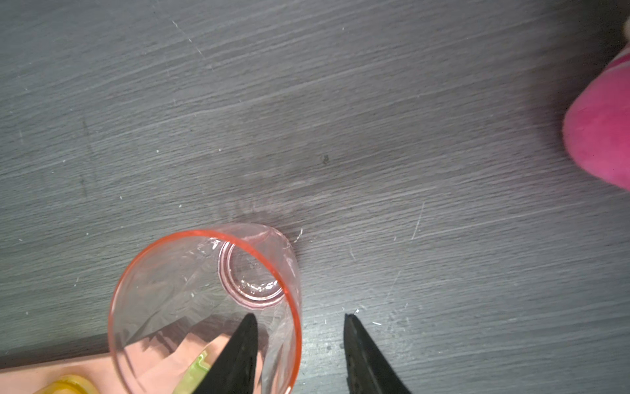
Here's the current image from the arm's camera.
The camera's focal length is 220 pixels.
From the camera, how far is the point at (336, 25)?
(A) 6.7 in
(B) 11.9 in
(A)
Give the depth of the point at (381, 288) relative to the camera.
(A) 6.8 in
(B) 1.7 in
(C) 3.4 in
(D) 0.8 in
(A)
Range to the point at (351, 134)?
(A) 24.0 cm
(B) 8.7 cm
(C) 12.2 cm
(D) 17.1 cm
(D)
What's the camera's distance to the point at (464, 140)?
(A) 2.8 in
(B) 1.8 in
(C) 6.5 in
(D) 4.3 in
(C)
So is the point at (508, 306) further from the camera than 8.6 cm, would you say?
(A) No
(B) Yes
(B)
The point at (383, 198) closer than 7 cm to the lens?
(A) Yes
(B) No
(B)
